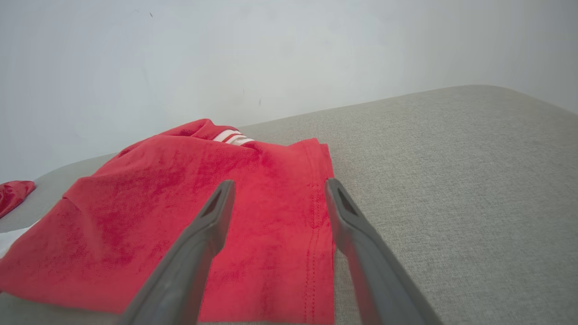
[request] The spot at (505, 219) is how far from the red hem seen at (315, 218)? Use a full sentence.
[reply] Going straight from the red hem seen at (315, 218) to the spot at (505, 219) covers 0.149 m.
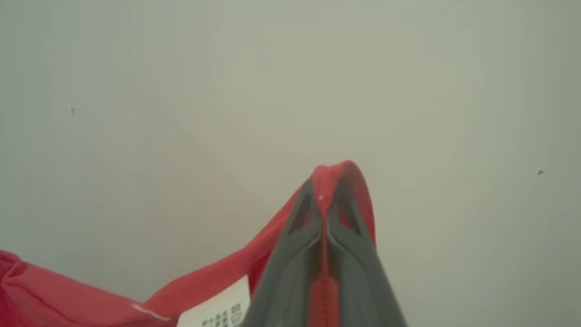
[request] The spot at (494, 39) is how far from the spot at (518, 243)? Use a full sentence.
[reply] Going straight from the spot at (518, 243) to the spot at (494, 39) covers 0.281 m.
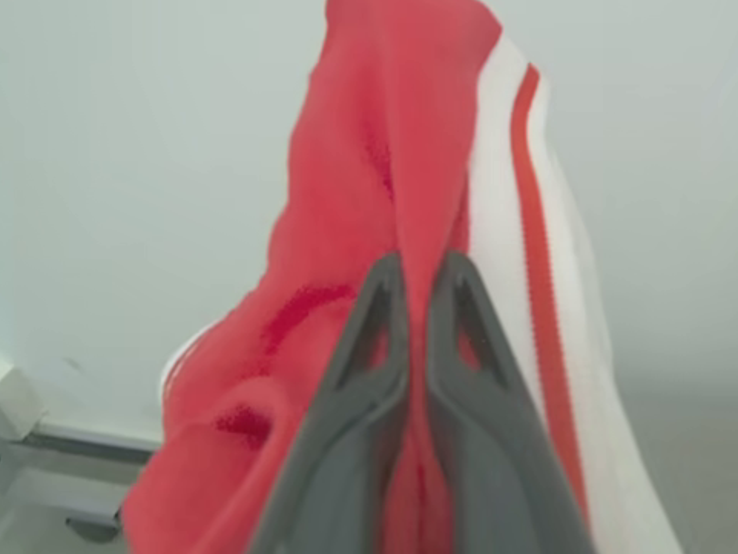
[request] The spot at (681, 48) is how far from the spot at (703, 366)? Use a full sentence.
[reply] Going straight from the spot at (703, 366) to the spot at (681, 48) covers 0.270 m.
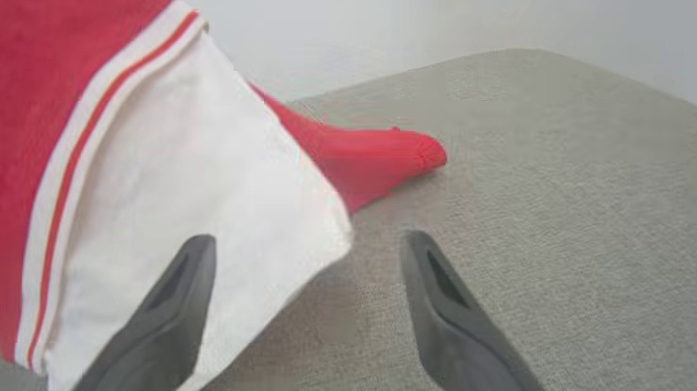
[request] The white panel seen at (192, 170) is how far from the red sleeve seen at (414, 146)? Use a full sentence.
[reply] Going straight from the red sleeve seen at (414, 146) to the white panel seen at (192, 170) covers 0.141 m.
